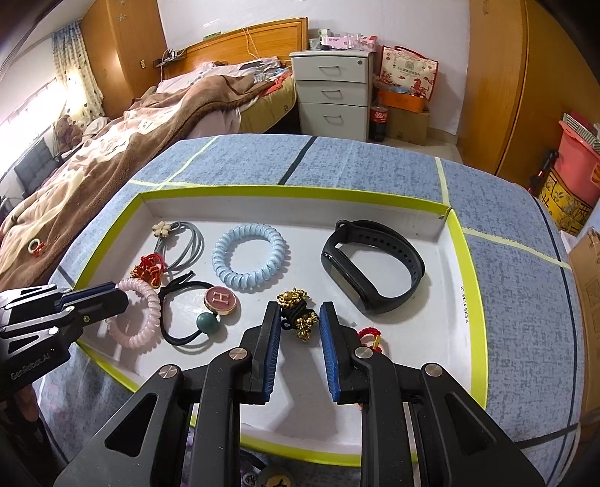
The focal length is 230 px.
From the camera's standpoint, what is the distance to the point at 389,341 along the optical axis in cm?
11.6

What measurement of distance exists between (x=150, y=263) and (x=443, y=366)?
21.0 centimetres

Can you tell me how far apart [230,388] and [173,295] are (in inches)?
4.45

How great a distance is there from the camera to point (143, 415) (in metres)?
0.04

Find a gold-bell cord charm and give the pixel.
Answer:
(298, 313)

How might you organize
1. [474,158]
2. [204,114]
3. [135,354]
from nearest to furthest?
[135,354] → [204,114] → [474,158]

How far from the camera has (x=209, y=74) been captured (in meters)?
1.15

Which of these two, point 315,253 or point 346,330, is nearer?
point 346,330

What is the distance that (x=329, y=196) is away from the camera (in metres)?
0.15

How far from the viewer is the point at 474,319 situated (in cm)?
9.1

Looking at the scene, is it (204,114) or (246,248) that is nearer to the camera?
(246,248)

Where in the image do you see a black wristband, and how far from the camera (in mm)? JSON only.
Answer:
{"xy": [375, 266], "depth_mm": 147}

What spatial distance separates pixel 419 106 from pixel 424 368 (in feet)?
4.87

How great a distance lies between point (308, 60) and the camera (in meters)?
0.85

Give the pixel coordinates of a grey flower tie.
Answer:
(180,240)

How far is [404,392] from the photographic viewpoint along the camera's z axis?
62 millimetres

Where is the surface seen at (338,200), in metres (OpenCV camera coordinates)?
(0.027, -0.035, 0.155)

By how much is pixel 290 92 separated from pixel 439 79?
0.99 m

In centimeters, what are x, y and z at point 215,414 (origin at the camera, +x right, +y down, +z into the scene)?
(-2.2, 4.4, 4.8)

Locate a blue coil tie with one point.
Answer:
(250, 257)

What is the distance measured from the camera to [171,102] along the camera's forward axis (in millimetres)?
982
